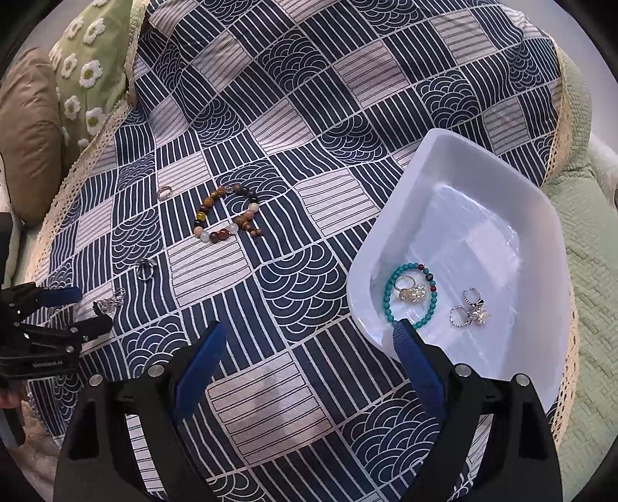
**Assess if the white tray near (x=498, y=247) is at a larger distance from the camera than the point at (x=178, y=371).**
yes

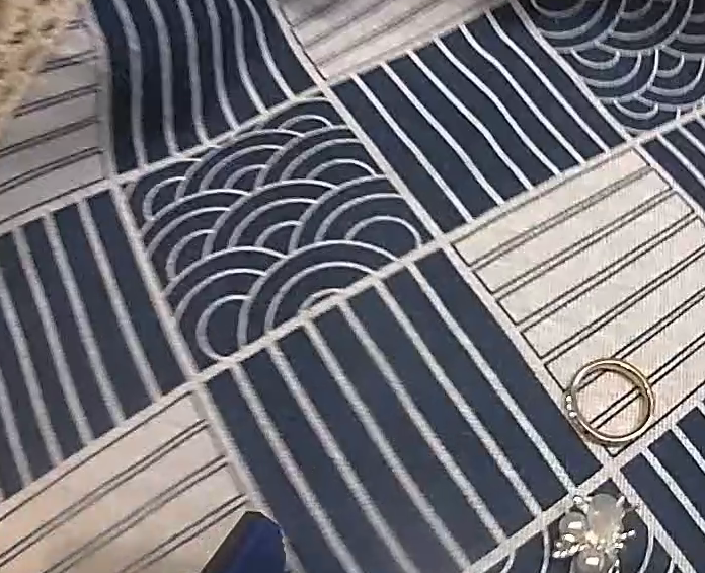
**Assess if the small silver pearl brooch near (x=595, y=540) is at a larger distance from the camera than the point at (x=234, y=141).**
no

